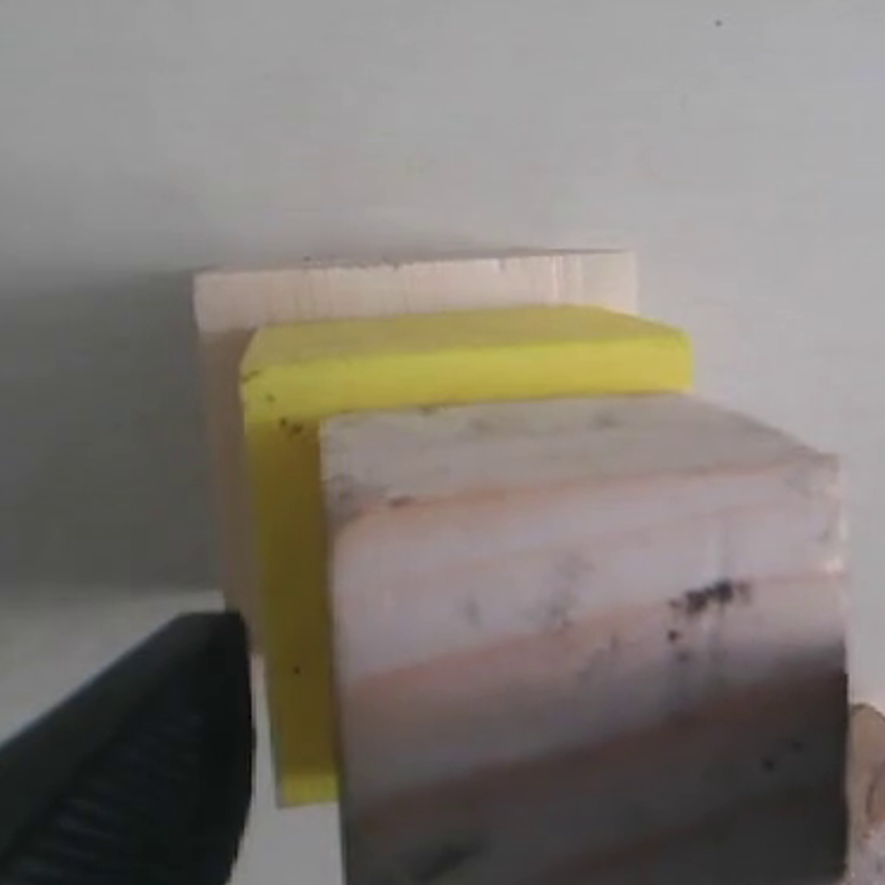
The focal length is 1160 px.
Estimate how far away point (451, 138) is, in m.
0.29
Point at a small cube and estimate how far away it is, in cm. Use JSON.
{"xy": [589, 589], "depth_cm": 11.2}
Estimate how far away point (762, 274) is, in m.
0.31
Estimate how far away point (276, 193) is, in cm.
27.9
